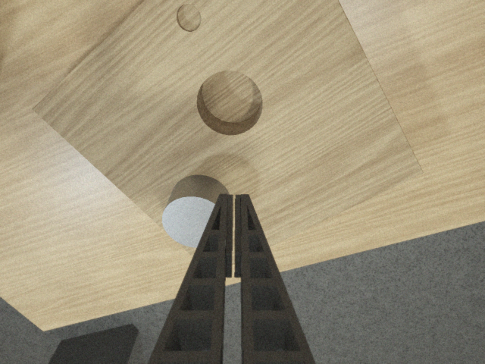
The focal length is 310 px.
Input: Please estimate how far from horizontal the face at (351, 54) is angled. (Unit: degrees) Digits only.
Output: 0
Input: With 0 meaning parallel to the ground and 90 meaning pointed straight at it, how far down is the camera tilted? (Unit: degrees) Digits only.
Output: 57
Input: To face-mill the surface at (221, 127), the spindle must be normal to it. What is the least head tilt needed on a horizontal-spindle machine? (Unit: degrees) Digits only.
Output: 0
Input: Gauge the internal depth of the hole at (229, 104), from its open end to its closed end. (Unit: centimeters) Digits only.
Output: 2.1
